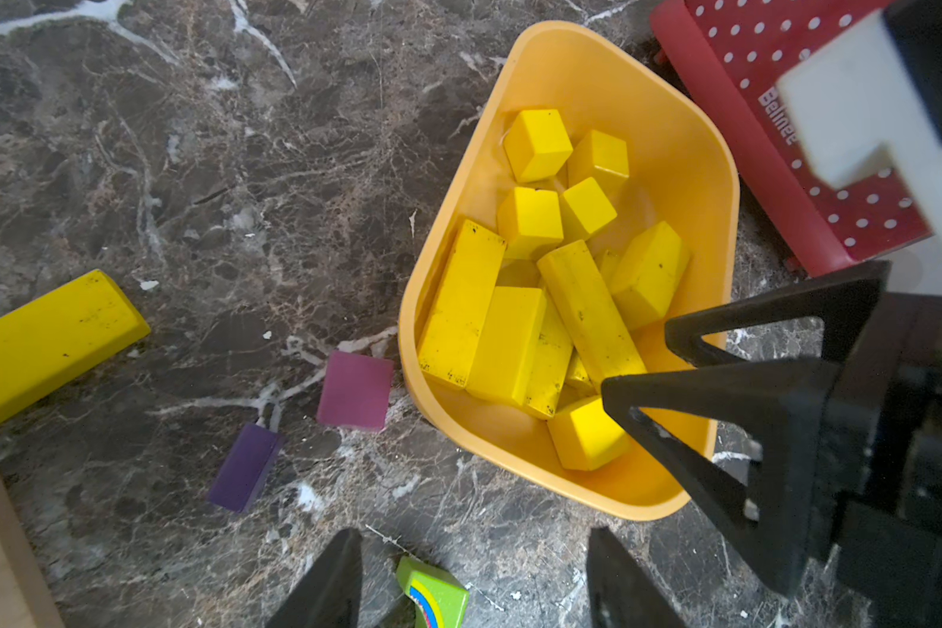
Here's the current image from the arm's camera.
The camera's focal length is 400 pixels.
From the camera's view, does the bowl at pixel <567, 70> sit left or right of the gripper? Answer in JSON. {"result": "right"}
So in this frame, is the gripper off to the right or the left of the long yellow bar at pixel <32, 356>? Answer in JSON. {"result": "right"}
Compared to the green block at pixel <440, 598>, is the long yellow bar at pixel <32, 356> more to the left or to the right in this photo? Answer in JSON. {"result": "left"}
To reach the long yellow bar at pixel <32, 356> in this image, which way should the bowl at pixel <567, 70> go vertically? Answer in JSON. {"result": "down"}
